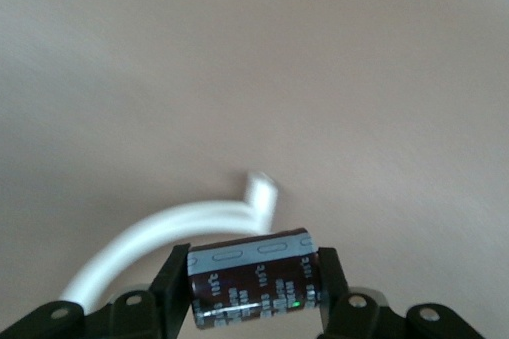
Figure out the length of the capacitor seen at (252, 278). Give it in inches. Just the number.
1.8

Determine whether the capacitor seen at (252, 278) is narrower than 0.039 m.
yes

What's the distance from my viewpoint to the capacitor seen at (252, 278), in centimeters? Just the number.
13.9

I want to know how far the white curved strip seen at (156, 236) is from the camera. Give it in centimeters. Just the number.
18.4

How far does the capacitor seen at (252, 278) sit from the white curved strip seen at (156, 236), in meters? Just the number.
0.067

